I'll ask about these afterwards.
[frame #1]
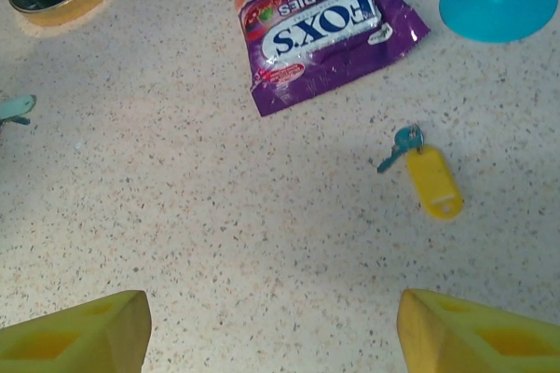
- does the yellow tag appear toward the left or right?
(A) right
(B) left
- A
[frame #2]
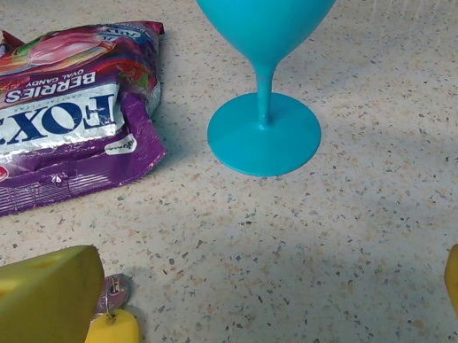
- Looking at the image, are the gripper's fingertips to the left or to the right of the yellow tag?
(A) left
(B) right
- B
